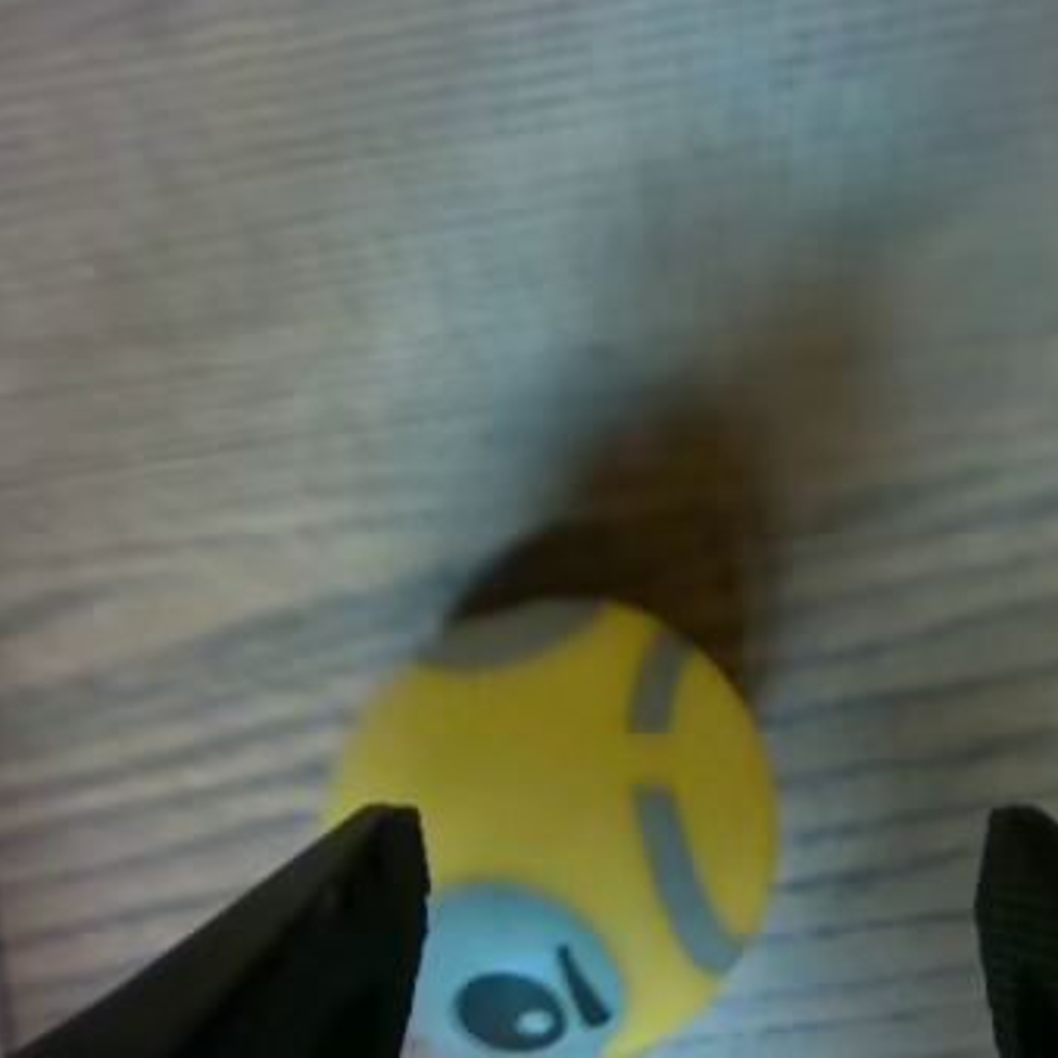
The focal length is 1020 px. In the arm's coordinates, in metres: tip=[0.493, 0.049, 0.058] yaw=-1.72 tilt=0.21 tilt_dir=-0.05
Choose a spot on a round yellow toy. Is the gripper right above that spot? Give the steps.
Round yellow toy: at (563, 744)
Spot straight below the gripper: (688, 723)
Offset right in the image: about -0.014 m
Offset up in the image: about 0.000 m
Image right, in the arm's axes = (cos(yaw), sin(yaw)) = (cos(-1.72), sin(-1.72)) = (-0.149, -0.989)
Image up, in the arm's axes = (-sin(yaw), cos(yaw)) = (0.989, -0.149)
Move = offset right * image right + offset up * image up = -0.014 * (-0.149, -0.989) + 0.000 * (0.989, -0.149) = (0.002, 0.014) m
Goal = tip + move = (0.493, 0.049) + (0.002, 0.014) = (0.495, 0.063) m
Distance to move = sqrt(0.002^2 + 0.014^2) = 0.014 m
Lined up (within 0.02 m)? 0.014 < 0.02, so yes
